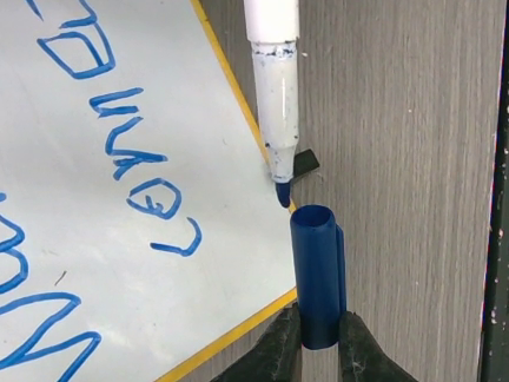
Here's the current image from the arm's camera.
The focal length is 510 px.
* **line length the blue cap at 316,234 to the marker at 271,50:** 4.3 cm.
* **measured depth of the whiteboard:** 22.6 cm.
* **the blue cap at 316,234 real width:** 1.2 cm.
